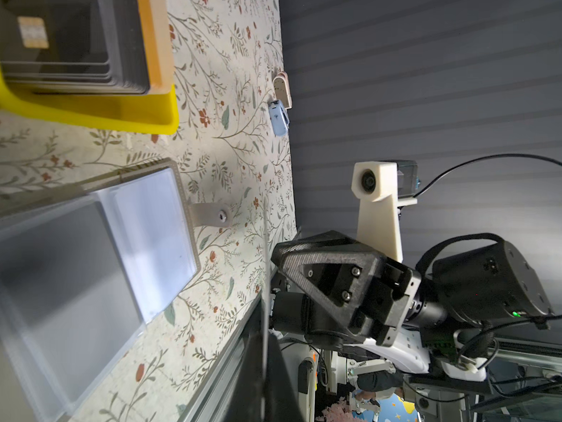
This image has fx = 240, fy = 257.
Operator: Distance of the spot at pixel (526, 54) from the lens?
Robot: 501 mm
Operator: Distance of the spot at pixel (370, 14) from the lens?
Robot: 549 mm
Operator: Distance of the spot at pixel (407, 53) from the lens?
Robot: 547 mm
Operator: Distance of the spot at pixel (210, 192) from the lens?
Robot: 266 mm
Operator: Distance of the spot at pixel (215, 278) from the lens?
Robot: 270 mm
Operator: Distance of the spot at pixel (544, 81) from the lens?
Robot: 503 mm
